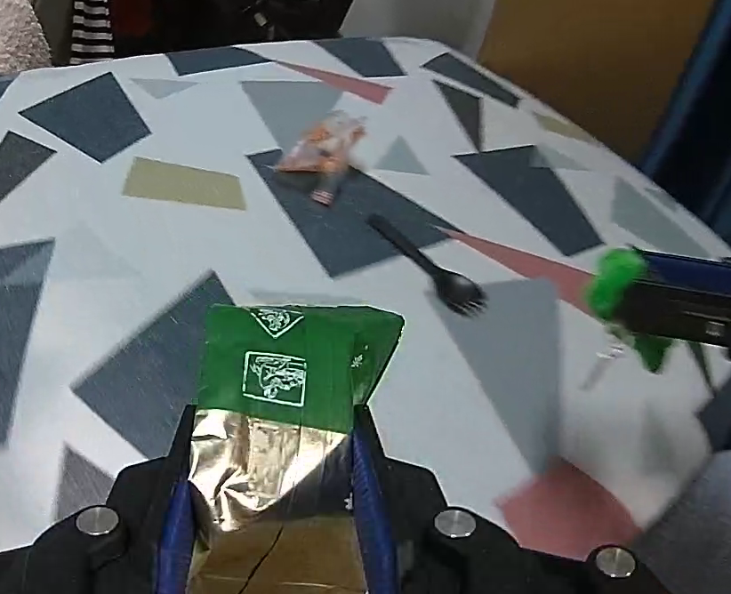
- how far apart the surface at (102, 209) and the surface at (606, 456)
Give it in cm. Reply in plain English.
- It comes to 35.0 cm.
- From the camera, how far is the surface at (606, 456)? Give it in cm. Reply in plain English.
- I'd say 28.9 cm.
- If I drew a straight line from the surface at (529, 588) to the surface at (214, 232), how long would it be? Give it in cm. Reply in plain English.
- Close to 30.7 cm.
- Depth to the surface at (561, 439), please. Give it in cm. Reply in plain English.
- Approximately 29.1 cm.
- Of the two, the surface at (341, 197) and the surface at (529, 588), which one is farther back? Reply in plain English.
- The surface at (341, 197) is farther.
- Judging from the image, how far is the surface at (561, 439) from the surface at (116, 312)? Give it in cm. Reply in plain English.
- The distance is about 25.8 cm.
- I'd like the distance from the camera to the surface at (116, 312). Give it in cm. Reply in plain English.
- Somewhere near 27.7 cm.
